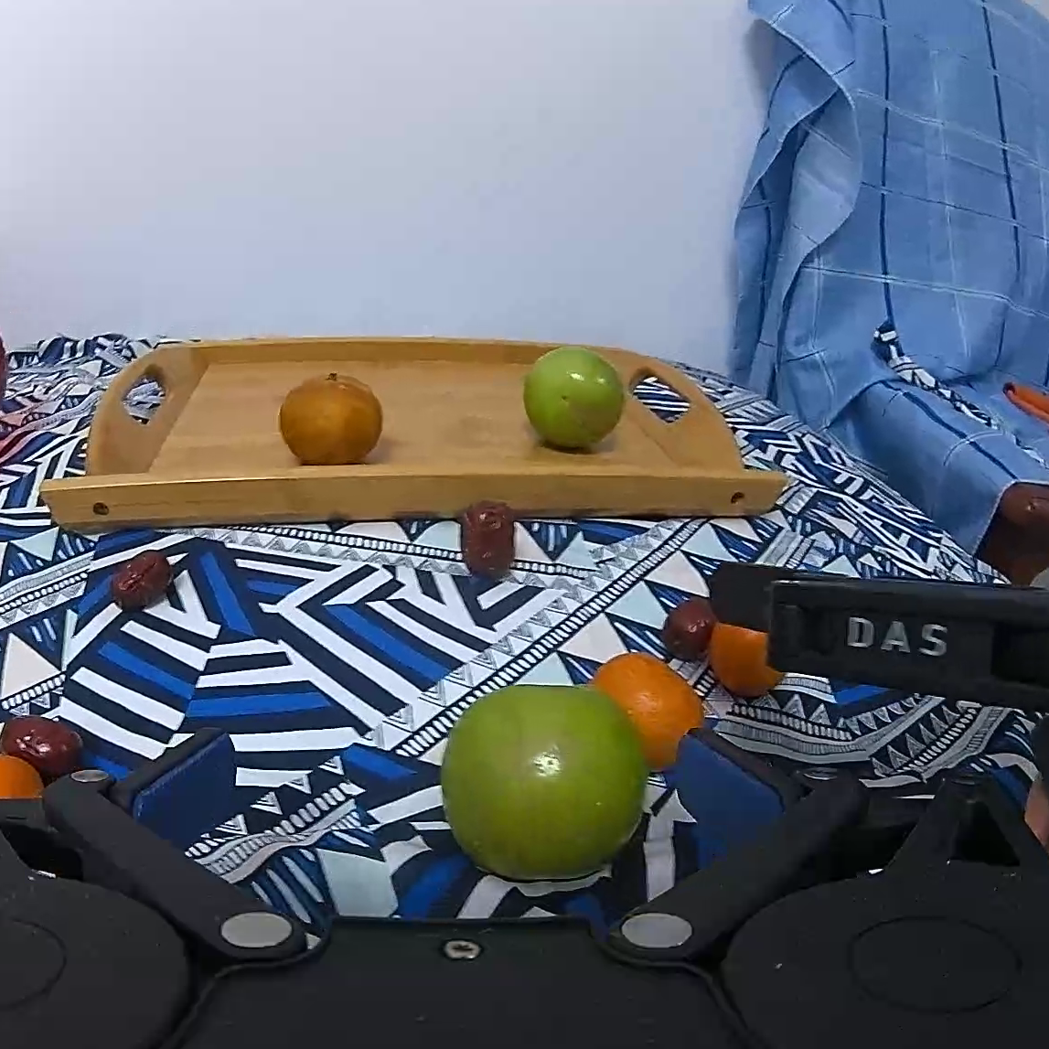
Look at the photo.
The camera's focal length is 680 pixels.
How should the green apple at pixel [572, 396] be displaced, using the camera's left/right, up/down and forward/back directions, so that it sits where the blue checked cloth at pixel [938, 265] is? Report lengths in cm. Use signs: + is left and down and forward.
[-51.6, -27.0, 25.2]
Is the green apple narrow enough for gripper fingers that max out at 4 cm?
nope
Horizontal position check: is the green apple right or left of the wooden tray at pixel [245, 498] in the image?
right
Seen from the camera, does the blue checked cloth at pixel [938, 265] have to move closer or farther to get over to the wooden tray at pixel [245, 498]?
closer
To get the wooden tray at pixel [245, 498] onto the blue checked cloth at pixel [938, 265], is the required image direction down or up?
up
